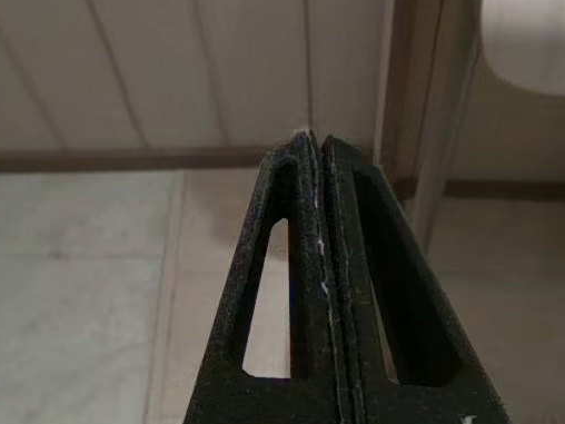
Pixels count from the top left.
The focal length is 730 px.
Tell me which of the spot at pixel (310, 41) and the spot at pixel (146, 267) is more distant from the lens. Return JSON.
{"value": "spot at pixel (146, 267)"}
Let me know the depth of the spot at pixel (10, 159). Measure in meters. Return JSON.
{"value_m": 1.3}
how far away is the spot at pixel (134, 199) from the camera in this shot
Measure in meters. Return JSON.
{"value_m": 1.3}
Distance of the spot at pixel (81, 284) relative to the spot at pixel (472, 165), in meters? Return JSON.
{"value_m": 0.7}
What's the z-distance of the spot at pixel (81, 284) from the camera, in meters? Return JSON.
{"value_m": 1.2}
